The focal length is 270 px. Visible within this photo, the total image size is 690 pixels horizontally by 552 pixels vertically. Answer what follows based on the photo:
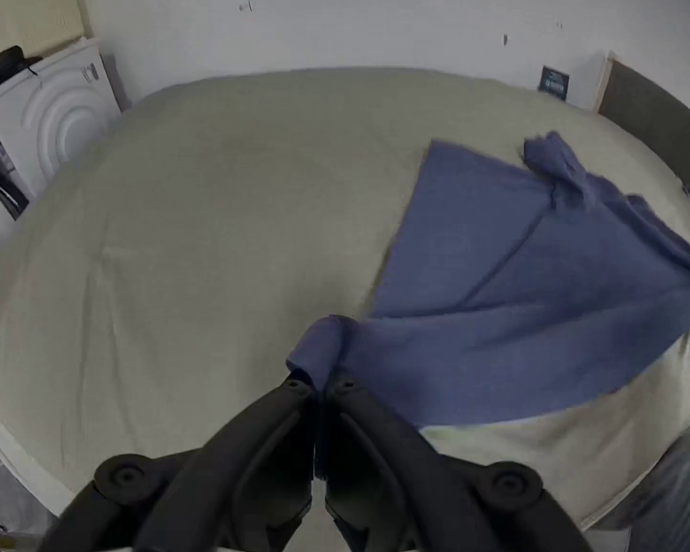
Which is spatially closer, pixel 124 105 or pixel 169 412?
pixel 169 412

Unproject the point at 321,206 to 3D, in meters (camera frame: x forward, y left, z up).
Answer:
(0.282, 0.025, 0.073)

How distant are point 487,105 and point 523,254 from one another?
53.8 centimetres

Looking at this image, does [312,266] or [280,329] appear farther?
[312,266]

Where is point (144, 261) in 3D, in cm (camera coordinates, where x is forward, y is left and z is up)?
(23.9, 21.4, 1.2)

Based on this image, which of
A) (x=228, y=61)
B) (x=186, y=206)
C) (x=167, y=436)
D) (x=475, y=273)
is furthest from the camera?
(x=228, y=61)

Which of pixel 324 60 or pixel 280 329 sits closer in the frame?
pixel 280 329

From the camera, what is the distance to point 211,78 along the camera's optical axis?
77.5cm

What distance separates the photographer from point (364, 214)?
0.904ft

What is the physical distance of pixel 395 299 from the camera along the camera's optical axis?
21.5cm

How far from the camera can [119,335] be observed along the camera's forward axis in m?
0.191

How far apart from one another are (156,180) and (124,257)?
0.153 metres

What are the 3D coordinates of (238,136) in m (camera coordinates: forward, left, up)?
(0.391, 0.176, 0.232)

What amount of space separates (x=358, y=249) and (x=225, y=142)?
31.2 cm

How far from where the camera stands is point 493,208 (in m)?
0.272

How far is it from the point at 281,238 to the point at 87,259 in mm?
262

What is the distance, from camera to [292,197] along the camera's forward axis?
0.958ft

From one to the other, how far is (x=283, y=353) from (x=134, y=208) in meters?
0.298

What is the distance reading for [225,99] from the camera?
0.545 metres

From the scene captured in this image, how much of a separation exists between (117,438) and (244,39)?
113.5 cm

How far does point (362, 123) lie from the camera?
0.413 meters

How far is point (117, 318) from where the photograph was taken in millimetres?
200

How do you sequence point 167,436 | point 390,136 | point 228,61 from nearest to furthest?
point 167,436 → point 390,136 → point 228,61
